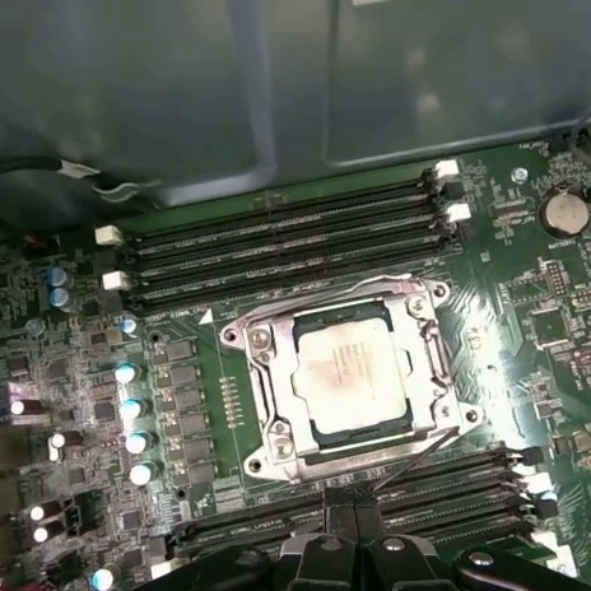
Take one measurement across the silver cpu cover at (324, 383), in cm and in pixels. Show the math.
Physical size ~ 8.3 cm
Endpoints: (254, 401), (445, 354)
Size in pixels = sqrt((445 - 254)**2 + (401 - 354)**2) = 197 px
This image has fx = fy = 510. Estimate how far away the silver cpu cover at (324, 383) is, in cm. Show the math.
Distance = focal length * physical size / size in pixels = 510 * 8.3 / 197 = 21.5 cm
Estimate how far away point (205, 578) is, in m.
0.093
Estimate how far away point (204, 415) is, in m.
0.209
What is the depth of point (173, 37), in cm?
13.5
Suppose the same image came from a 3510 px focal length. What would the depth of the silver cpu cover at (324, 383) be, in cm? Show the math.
Distance = focal length * physical size / size in pixels = 3510 * 8.3 / 197 = 147.9 cm
